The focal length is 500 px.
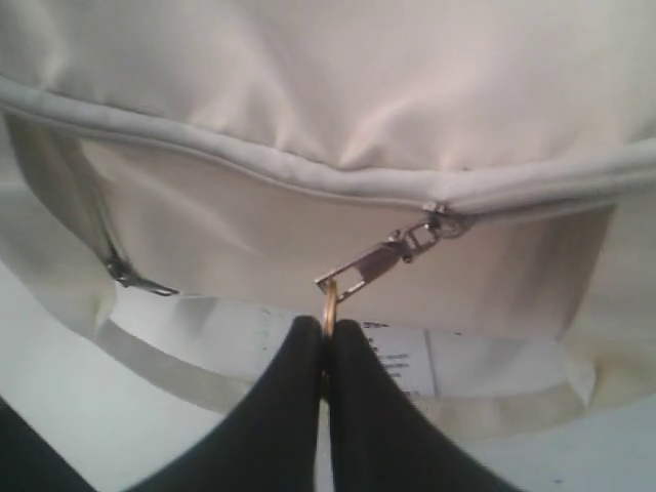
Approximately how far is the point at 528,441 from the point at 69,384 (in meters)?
0.251

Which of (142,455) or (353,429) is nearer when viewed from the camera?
(353,429)

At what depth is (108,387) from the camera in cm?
29.1

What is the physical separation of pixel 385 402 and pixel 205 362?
210 millimetres

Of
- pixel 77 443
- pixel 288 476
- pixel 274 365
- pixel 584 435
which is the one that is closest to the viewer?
pixel 288 476

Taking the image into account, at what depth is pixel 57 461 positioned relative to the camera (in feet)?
0.960

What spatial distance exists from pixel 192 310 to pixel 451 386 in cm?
14.1

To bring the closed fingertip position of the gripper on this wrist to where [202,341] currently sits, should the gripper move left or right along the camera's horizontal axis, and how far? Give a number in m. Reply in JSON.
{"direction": "left", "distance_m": 0.067}

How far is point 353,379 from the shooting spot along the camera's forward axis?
0.088m

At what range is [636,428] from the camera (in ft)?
0.723

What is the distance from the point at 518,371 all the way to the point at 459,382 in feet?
0.088

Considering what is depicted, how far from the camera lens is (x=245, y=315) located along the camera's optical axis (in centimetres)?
27.0

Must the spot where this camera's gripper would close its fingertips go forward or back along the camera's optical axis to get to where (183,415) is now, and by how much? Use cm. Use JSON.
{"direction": "forward", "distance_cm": 15.5}

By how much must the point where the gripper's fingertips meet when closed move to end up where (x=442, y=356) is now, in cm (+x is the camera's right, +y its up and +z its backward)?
(5.6, -3.2, -12.3)

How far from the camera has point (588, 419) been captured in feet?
0.735

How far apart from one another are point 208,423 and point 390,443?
226 millimetres

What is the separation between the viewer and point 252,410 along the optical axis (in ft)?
0.254

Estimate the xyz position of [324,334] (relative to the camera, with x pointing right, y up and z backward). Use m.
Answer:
(0.000, -0.023, -0.107)

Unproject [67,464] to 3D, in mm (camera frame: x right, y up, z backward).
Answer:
(-148, -138, -291)

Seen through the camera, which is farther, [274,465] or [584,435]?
[584,435]

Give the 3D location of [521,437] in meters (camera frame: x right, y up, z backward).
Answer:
(0.088, -0.097, -0.231)

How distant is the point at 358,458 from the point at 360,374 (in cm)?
2.5

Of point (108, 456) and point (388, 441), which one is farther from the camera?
point (108, 456)

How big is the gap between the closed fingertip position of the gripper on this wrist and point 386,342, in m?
0.137

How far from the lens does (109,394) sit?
29.1 cm

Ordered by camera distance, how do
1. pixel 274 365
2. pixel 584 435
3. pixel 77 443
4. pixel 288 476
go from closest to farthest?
pixel 288 476
pixel 274 365
pixel 584 435
pixel 77 443

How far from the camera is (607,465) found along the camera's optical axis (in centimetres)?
22.3
